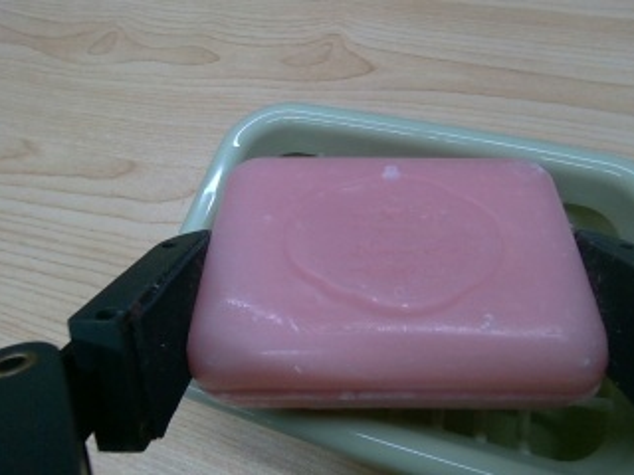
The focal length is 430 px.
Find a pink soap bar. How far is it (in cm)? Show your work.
Location: (397, 295)
Endpoints: (203, 283), (587, 283)
Span in pixels = 587 - 203 = 384 px
Physical span ≈ 6.9 cm
Depth = focal length × physical span / span in pixels = 430 × 6.9 / 384 = 7.7 cm
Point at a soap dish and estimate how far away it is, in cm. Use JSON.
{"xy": [591, 438], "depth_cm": 10.2}
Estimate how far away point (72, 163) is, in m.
0.169
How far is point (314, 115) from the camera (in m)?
0.122
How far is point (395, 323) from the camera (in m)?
0.071
